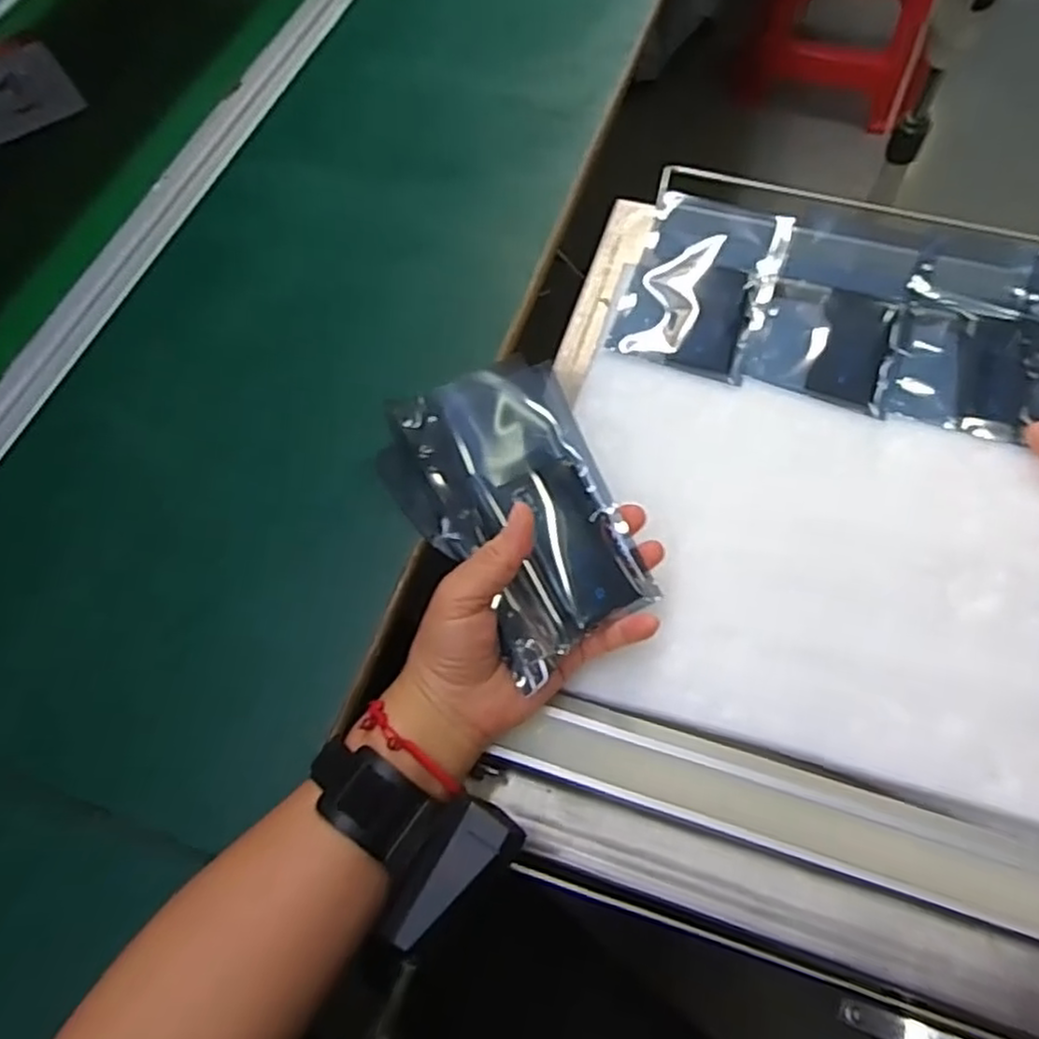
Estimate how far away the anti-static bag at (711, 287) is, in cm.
51.6
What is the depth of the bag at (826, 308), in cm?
50.3
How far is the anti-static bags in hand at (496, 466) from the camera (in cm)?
38.7
